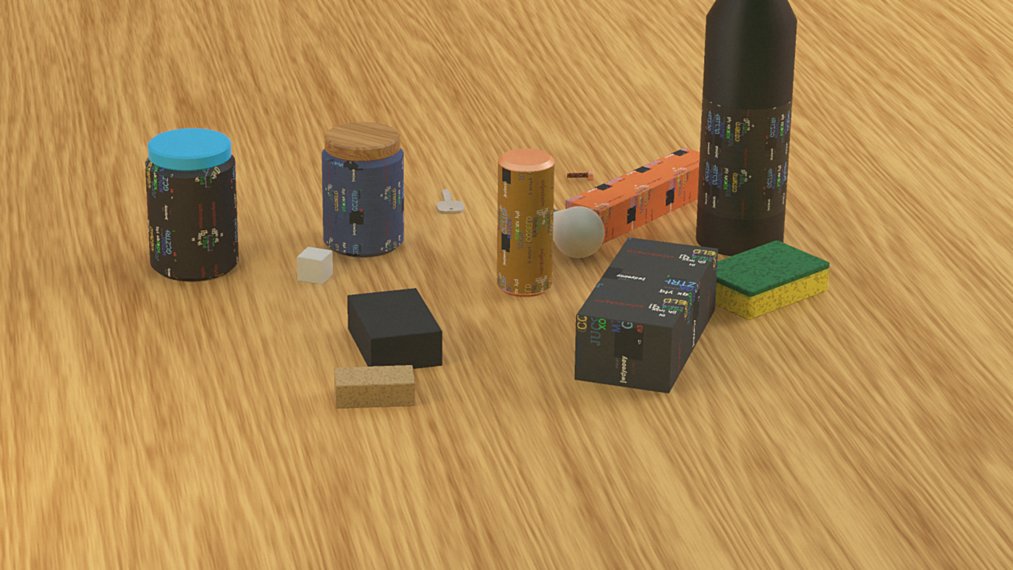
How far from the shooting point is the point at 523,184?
7.591 feet

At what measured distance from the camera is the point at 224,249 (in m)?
2.385

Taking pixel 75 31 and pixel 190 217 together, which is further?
pixel 75 31

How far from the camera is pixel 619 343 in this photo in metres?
2.176

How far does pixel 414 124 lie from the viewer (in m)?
2.789

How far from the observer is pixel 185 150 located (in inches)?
92.51

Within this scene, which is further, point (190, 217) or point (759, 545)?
point (190, 217)

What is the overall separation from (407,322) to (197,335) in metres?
0.201

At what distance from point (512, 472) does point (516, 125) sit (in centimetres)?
81.6

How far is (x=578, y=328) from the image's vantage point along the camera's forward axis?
7.157ft

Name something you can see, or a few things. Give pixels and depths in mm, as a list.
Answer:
- sponge [768,279]: 2335 mm

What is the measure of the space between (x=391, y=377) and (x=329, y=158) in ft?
1.121

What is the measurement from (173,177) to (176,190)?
0.013 meters

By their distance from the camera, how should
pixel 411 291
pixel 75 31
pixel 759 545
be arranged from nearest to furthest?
pixel 759 545
pixel 411 291
pixel 75 31

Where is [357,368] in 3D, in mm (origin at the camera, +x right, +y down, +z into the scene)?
(-130, 73, 2169)

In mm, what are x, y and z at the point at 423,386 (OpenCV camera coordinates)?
(-73, 89, 2188)

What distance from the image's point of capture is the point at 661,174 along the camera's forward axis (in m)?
2.556

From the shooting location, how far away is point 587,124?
2795 millimetres
